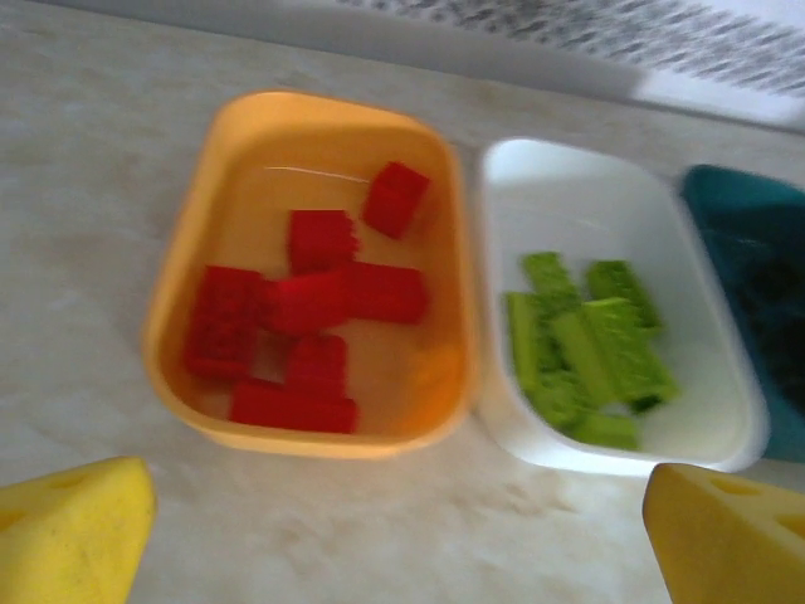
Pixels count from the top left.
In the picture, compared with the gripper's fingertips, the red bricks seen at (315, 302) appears higher.
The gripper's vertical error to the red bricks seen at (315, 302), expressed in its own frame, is 2 inches down.
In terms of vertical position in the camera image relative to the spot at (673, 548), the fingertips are further up.
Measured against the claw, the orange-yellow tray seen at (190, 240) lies left.
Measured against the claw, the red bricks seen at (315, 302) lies left.
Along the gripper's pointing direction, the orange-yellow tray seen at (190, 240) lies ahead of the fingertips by 7 inches.
